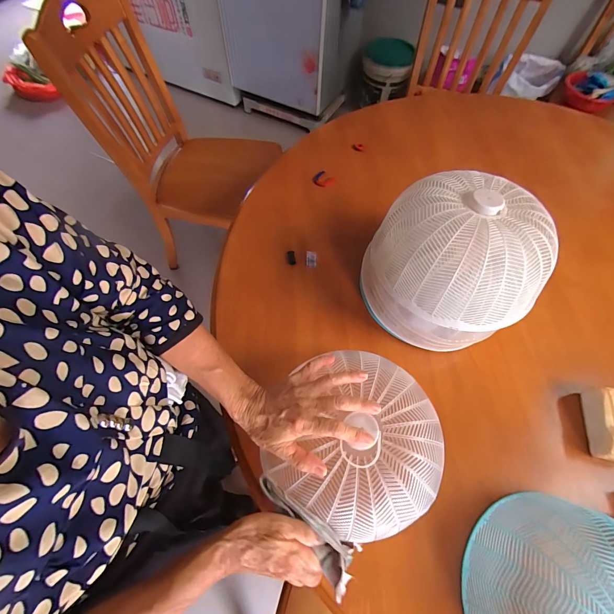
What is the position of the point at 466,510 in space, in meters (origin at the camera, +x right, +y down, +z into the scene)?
(0.217, 0.277, 0.434)

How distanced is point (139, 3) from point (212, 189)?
4.859ft

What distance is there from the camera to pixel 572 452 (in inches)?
18.96

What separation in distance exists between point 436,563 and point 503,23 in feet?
5.818

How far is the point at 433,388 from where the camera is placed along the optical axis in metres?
0.522

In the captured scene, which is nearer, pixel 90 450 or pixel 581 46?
pixel 90 450

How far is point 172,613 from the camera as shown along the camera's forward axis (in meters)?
0.280

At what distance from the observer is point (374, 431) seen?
36.8cm

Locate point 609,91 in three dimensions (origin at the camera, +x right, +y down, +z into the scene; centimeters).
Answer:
(128.0, -91.2, 135.4)

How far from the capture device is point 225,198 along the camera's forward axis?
1.169 m

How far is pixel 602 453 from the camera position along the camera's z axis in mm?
447

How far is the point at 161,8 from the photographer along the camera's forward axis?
68.41 inches

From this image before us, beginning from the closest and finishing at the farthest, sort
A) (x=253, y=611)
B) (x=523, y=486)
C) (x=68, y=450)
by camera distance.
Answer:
1. (x=68, y=450)
2. (x=523, y=486)
3. (x=253, y=611)

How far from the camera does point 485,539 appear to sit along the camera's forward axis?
1.305 feet

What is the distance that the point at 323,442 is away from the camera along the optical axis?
366mm

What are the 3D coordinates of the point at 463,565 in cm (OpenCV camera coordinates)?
(19.6, 32.3, 39.9)

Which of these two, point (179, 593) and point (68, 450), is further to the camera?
point (179, 593)

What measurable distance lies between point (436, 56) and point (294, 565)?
6.772 ft

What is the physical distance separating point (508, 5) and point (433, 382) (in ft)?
4.964

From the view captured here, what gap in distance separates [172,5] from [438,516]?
2.437m

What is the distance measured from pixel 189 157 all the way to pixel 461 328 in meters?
1.231

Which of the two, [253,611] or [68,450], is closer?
[68,450]

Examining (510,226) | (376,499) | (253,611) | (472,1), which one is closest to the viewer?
(376,499)
